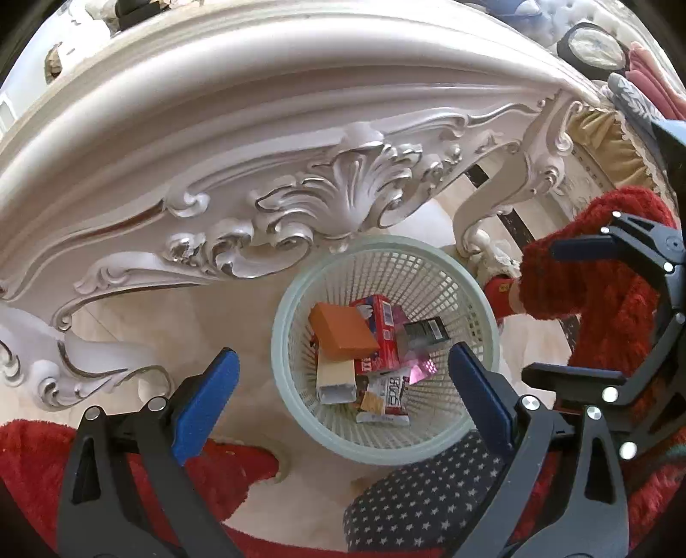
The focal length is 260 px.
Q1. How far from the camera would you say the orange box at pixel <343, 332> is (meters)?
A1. 0.314 meters

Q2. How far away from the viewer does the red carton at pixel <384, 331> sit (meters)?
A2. 0.341 meters

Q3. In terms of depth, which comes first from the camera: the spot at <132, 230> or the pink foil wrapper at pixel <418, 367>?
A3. the spot at <132, 230>

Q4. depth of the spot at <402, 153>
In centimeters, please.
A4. 16.2 centimeters

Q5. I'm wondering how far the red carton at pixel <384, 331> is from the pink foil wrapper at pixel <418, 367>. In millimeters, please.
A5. 73 millimeters

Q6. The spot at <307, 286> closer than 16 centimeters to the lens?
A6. no

